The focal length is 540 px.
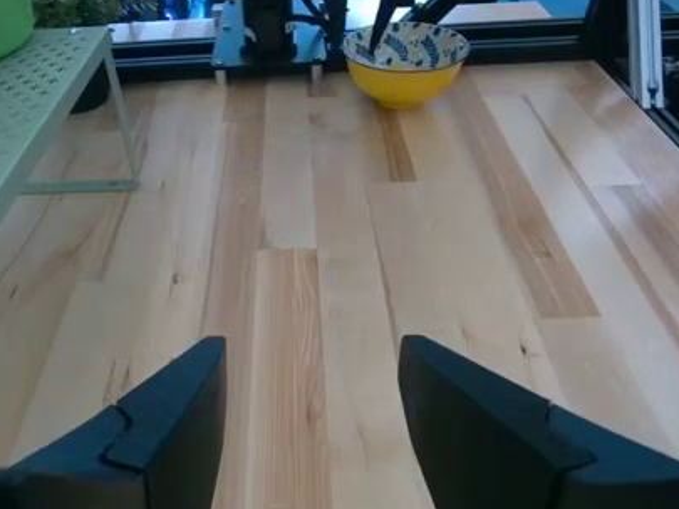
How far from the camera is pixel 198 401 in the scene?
77mm

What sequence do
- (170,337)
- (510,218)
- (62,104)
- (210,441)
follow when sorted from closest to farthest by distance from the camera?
(210,441), (62,104), (170,337), (510,218)

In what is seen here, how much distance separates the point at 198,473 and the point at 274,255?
1.054 feet

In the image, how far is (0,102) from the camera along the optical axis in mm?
288

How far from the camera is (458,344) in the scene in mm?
344

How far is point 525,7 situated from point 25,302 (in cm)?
69.9

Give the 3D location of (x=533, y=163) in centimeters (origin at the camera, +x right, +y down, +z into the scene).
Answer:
(16.4, -7.8, 49.2)

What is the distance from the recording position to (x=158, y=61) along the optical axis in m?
0.605

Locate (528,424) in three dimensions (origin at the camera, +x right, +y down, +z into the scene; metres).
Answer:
(0.024, 0.022, 0.072)

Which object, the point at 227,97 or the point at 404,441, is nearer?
the point at 404,441

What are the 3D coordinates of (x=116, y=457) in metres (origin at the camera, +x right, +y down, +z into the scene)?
(-0.025, 0.023, 0.057)

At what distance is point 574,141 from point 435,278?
0.228m

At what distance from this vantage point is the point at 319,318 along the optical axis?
35.4 cm

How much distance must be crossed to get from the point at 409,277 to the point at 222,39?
41.3 centimetres

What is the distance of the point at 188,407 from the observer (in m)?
0.072

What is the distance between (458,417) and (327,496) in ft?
0.690

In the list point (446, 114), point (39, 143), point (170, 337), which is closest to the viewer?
point (39, 143)

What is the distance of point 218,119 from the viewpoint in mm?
541

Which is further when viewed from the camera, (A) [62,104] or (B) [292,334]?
(B) [292,334]

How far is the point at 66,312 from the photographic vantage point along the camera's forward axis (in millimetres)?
349

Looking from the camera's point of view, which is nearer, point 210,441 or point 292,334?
point 210,441

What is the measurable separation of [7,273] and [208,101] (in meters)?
0.283

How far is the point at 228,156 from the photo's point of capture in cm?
49.2
